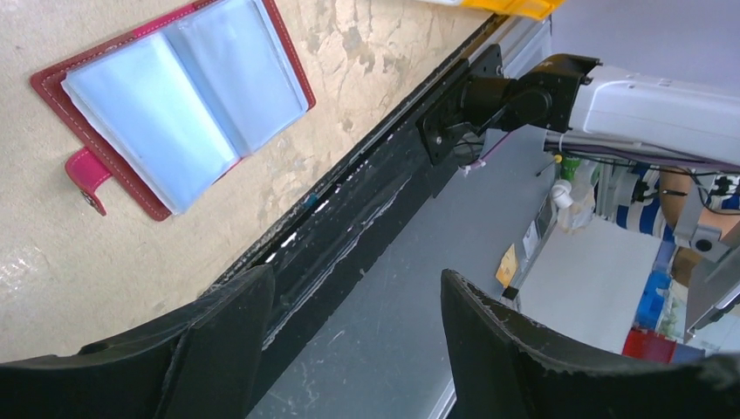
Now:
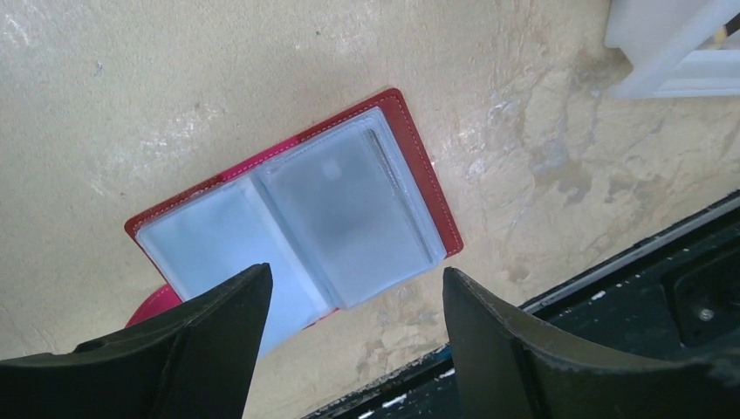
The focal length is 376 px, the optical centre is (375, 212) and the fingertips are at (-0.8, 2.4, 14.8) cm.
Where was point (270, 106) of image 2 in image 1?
out of view
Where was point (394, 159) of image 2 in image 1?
[270, 29]
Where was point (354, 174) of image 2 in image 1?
[245, 37]
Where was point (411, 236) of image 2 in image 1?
[288, 88]
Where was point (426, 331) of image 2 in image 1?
[300, 176]
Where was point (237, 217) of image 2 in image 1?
[153, 72]
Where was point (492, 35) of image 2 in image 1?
out of view
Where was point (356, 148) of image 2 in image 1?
[245, 17]
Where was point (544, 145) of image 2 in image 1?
[348, 30]
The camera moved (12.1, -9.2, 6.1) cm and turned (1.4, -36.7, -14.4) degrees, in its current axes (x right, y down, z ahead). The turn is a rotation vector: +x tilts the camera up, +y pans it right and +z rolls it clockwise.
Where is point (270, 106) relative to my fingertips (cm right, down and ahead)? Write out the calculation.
Match in image 1: out of view, so can't triangulate
Estimated depth ≈ 18.7 cm
Right of the camera = (x - centre x) · depth / focal length = (270 - 375) · 18.7 / 376 = -5.2 cm
Down from the camera = (y - centre y) · depth / focal length = (106 - 212) · 18.7 / 376 = -5.3 cm
From the fingertips = (right, down, depth) - fingertips = (-5.2, -5.3, 18.7) - (-0.8, 2.4, 14.8) = (-4.4, -7.7, 3.9) cm
Between the fingers? no
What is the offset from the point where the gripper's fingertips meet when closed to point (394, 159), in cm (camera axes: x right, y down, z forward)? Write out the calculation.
Match in image 1: (270, 29)
Lens distortion: small
With the camera's turn undone = (270, 29) rotated by (-1.4, 36.7, 14.4) degrees = (570, 39)
Parallax in x = 570 - 394 = 176 px
Pixels from centre = 570 - 375 = 195 px
Depth = (focal length · move right - pixels from centre · move ahead) / parallax = (376 · 12.1 - 195 · 6.1) / 176 = (4549.6 - 1189.5) / 176 = 3360.1 / 176 = 19.1 cm
Right of the camera = (x - centre x) · depth / focal length = (394 - 375) · 19.1 / 376 = 1.0 cm
Down from the camera = (y - centre y) · depth / focal length = (159 - 212) · 19.1 / 376 = -2.7 cm
From the fingertips = (right, down, depth) - fingertips = (1.0, -2.7, 19.1) - (-0.8, 2.4, 14.8) = (1.8, -5.1, 4.3) cm
Between the fingers? no
